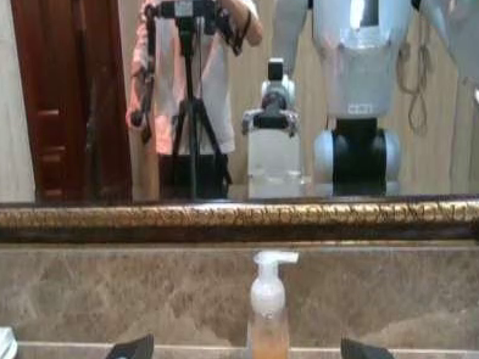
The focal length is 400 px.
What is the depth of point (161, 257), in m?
0.571
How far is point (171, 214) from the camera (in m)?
0.536
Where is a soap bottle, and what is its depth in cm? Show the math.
Position in the image: (267, 325)
Edges: (249, 320), (287, 323)
Apparent span = √((287 − 249)² + (323 − 320)²) = 38 px
True span ≈ 4.5 cm
Distance = focal length × true span ÷ apparent span = 400 × 4.5 ÷ 38 = 47.4 cm
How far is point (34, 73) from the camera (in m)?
1.875
